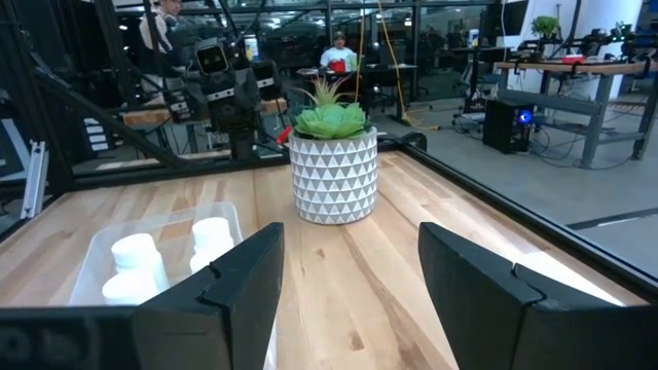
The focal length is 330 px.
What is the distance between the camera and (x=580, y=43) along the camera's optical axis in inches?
132.62

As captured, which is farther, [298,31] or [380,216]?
[298,31]

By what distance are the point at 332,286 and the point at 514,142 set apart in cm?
333.2

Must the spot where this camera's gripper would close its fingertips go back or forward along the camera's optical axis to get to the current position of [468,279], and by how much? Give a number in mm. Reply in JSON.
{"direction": "back", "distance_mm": 32}

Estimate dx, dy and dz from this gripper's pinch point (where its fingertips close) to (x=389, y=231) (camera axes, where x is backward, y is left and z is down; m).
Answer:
(-0.354, -0.076, 0.047)

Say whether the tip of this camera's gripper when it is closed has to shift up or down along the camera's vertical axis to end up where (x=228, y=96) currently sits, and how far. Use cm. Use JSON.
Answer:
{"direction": "up", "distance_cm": 16.2}

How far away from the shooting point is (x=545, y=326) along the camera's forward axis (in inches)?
2.15

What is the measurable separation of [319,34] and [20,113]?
369.4 centimetres

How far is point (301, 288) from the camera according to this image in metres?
0.361

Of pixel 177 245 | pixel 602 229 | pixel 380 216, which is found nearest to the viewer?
pixel 177 245

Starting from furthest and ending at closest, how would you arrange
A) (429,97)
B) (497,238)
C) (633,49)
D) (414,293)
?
1. (429,97)
2. (633,49)
3. (497,238)
4. (414,293)

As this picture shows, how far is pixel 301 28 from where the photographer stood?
12.622ft

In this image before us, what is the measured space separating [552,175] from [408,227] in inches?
110.65

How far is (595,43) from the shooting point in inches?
126.04

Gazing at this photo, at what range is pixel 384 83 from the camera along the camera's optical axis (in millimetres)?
4107

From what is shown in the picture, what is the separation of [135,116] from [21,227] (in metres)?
1.091

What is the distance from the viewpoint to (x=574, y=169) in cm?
279.9

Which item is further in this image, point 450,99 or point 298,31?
point 450,99

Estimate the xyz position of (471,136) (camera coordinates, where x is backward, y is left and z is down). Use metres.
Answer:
(-3.879, -1.683, -0.562)

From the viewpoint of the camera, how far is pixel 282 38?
3.855 meters

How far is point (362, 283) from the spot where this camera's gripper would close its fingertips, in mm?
272

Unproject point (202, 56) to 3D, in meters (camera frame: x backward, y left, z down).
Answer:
(-0.520, 0.195, -0.201)

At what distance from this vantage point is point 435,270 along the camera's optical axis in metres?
0.093

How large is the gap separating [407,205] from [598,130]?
3023 mm

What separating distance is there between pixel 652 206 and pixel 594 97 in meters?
1.203

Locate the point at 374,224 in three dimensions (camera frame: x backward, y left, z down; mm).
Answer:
(-484, -69, 58)

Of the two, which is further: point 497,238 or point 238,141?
point 238,141
